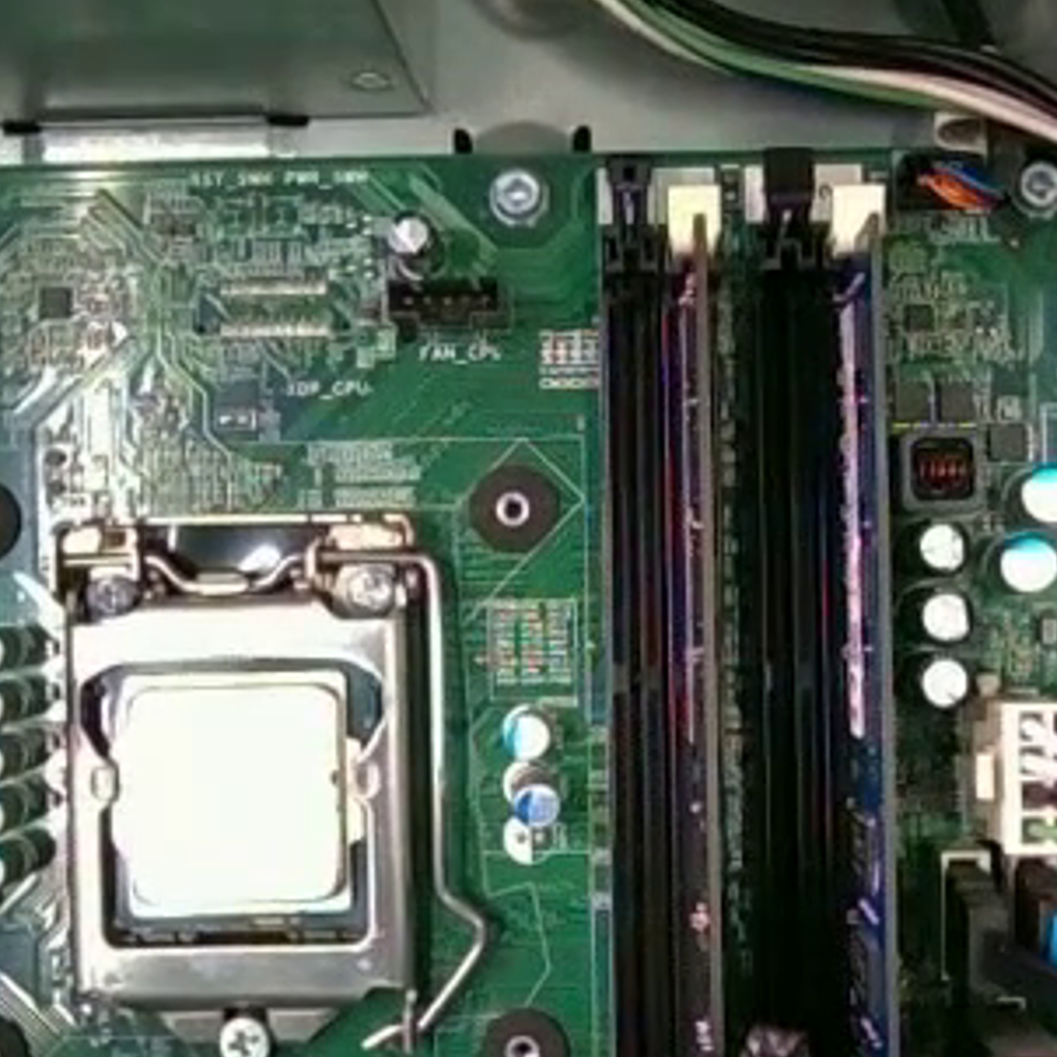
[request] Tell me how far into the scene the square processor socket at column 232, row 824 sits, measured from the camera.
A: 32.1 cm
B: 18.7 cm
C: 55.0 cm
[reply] B
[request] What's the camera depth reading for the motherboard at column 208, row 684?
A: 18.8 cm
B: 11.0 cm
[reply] A
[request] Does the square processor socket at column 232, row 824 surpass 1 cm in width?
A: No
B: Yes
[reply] B
